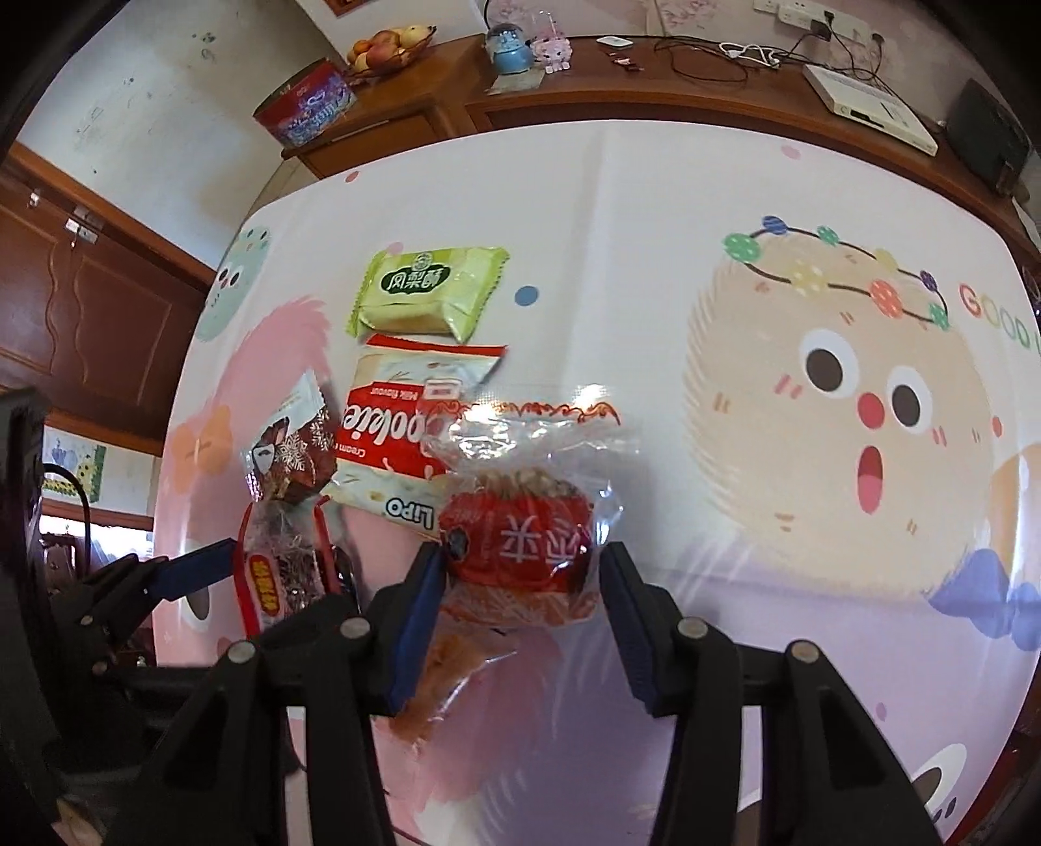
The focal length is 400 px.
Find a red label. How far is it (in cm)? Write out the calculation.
Pixel: (384, 424)
Opposite edges: (387, 469), (407, 384)
Span in the image = sqrt((407 - 387)^2 + (469 - 384)^2) = 87 px
Physical span ≈ 3.4 cm
Depth = focal length * physical span / span in the image = 400 * 3.4 / 87 = 15.6 cm
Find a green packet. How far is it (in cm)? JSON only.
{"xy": [435, 292], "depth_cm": 15.4}
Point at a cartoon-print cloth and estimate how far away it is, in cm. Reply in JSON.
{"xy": [814, 341], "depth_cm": 12.2}
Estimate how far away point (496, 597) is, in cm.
10.7
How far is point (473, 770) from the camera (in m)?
0.13
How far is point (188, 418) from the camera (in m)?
0.23
